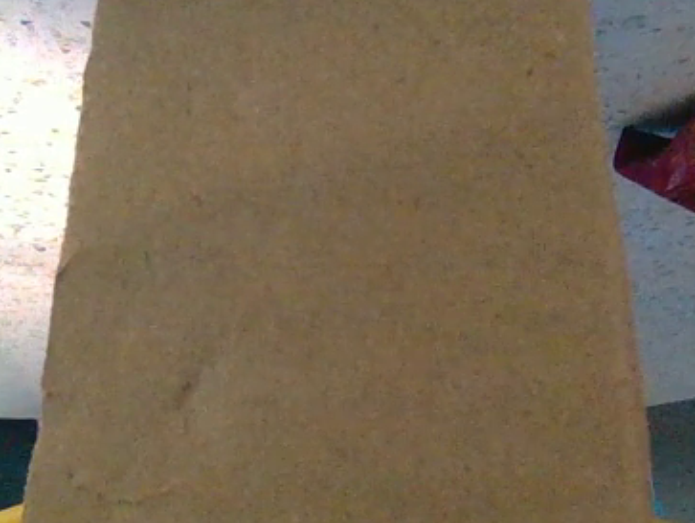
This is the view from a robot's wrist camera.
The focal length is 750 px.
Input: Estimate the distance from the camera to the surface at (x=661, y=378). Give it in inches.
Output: ~20.1 in.
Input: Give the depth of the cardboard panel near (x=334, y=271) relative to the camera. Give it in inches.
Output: ~2.6 in.
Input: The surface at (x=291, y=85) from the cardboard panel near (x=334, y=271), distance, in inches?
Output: ~0.8 in.
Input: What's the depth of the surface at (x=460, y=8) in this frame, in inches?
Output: ~2.9 in.
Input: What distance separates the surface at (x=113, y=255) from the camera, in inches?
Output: ~2.7 in.
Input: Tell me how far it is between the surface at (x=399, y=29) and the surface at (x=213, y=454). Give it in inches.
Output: ~1.7 in.
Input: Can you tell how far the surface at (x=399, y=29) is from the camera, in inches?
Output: ~2.9 in.
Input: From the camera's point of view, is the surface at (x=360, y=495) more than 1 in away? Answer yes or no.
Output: Yes.
